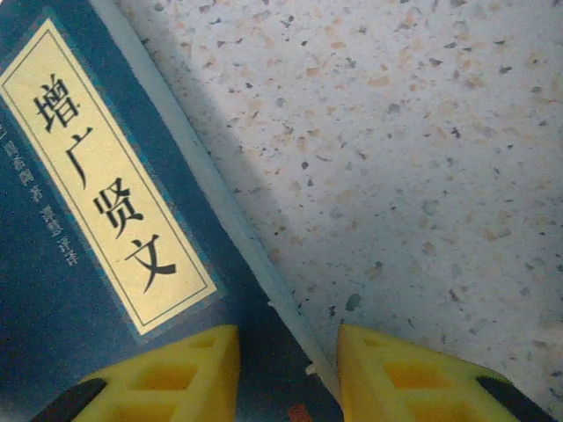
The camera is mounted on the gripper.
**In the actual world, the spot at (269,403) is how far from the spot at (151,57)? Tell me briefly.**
Around 11.1 cm.

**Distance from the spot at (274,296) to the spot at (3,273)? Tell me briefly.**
roughly 9.5 cm

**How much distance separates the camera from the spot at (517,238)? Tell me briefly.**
8.7 cm.

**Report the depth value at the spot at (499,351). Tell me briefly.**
Roughly 8.9 cm.

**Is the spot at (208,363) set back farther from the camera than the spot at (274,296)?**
no

